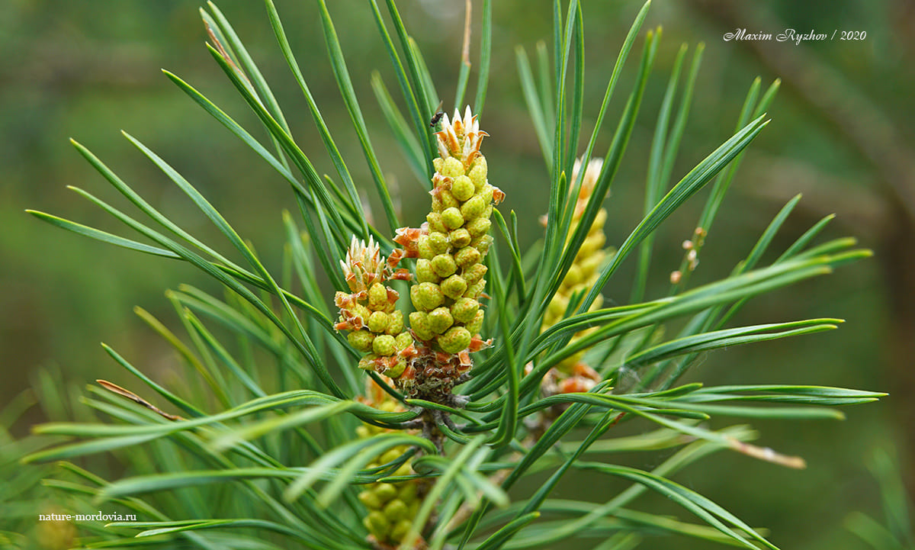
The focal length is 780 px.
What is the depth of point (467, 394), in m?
0.128
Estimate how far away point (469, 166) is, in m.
0.114
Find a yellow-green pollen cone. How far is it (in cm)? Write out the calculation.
Position in the image: (452, 255)
Endpoints: (422, 392), (468, 106)
Size in the image = sqrt((468 - 422)**2 + (392 - 106)**2) = 290 px
Real size ~ 4.3 cm
Distance from the camera = focal length * real size / size in the image = 780 * 4.3 / 290 = 11.6 cm
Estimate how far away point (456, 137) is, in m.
0.116
